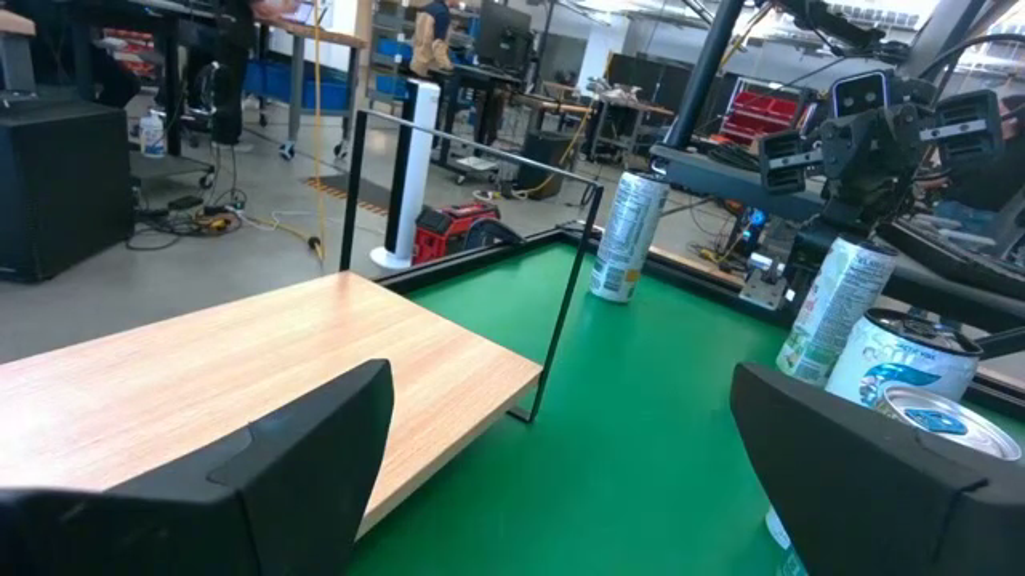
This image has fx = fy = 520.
Q1. If something were placed exactly halfway between the silver canned beverage @ <905, 351> and the can @ <643, 191>, would it appear to the left of the silver canned beverage @ <905, 351>?
A. no
B. yes
A1. B. yes

Q2. Which statement about distance from the camera is true: the can @ <643, 191> is nearer or the silver canned beverage @ <905, 351> is nearer?
A. the can is nearer
B. the silver canned beverage is nearer
A2. B. the silver canned beverage is nearer

Q3. Would a line sliding down from the top of the photo reach the can @ <643, 191> before the silver canned beverage @ <905, 351>?
A. yes
B. no
A3. A. yes

Q4. Seen from in front of a backlit sign showing this photo, does the can @ <643, 191> appear to the right or left of the silver canned beverage @ <905, 351>?
A. right
B. left
A4. B. left

